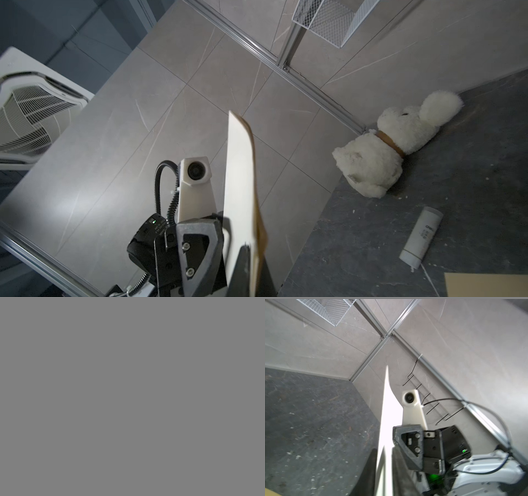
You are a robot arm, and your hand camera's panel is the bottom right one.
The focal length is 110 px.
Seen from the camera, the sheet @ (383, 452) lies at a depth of 3.5in.
